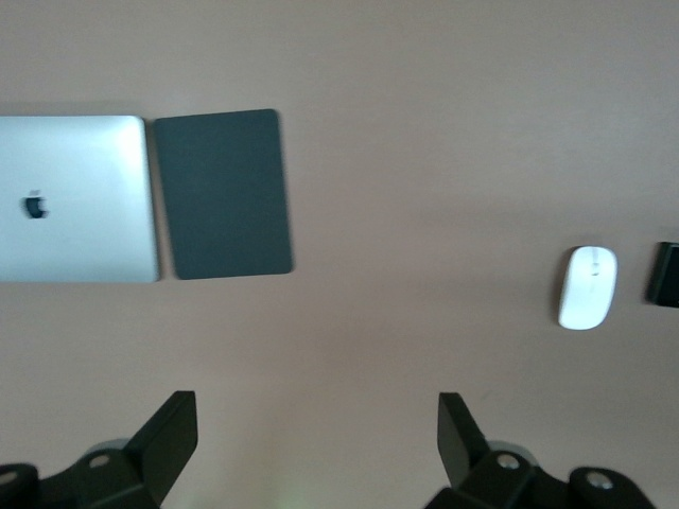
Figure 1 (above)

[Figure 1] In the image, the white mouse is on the right.
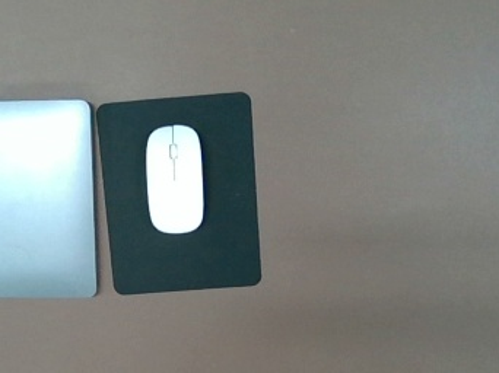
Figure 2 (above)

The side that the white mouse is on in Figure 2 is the left.
